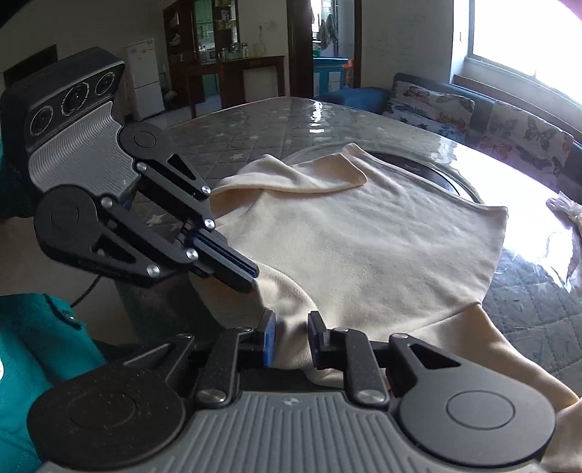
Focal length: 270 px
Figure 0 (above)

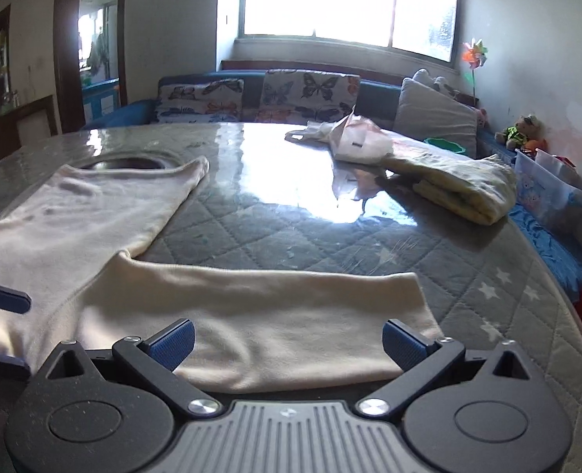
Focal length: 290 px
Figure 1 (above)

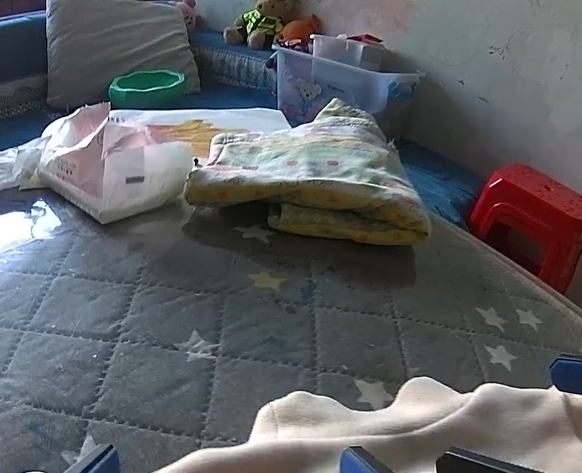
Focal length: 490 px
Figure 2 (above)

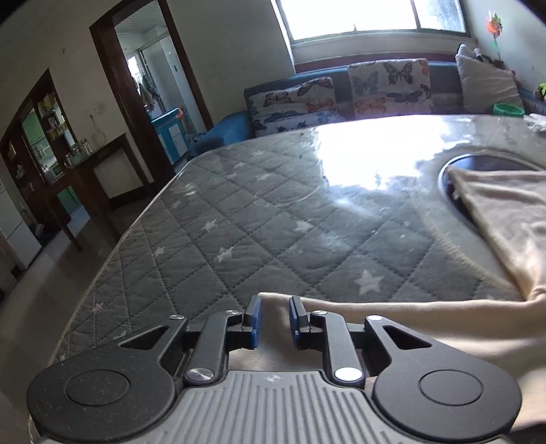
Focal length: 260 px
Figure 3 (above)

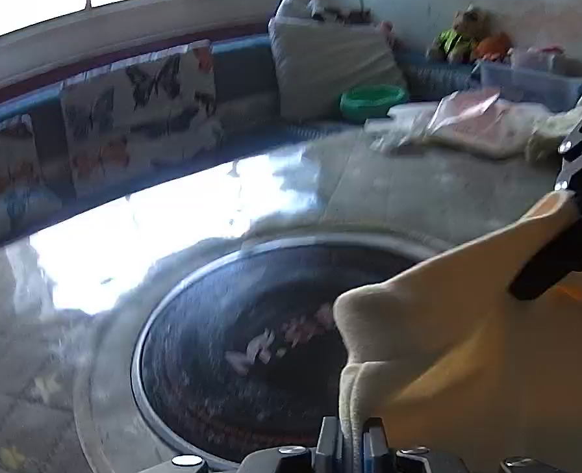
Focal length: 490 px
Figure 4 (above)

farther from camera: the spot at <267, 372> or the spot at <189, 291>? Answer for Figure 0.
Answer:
the spot at <189, 291>
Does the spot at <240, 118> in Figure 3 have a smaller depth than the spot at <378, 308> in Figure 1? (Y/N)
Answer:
N
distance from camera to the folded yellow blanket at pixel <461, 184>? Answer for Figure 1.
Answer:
304 mm
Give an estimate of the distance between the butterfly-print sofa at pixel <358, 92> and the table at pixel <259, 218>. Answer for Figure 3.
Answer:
1619 mm
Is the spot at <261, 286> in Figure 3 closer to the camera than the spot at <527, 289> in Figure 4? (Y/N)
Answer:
N
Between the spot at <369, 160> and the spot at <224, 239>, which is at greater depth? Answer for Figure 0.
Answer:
the spot at <369, 160>
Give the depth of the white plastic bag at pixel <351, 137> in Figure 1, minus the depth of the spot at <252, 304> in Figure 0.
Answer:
230 mm
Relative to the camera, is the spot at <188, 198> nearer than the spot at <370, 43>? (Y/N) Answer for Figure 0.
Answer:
Y
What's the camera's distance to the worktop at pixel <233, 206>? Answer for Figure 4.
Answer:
493 mm
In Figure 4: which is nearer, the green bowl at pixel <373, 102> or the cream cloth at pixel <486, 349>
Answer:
the cream cloth
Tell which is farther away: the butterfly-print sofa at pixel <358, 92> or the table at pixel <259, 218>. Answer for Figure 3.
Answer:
the butterfly-print sofa
